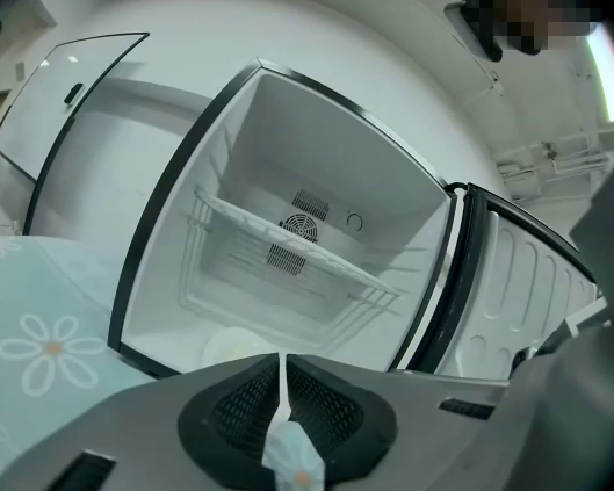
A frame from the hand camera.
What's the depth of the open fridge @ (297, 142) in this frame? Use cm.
about 32 centimeters

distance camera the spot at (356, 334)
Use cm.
about 33 centimeters

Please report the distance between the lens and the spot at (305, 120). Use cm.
about 26 centimeters

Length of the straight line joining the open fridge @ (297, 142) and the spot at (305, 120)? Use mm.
about 59 millimeters

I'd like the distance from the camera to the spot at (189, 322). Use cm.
about 25 centimeters

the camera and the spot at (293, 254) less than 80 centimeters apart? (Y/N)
Y

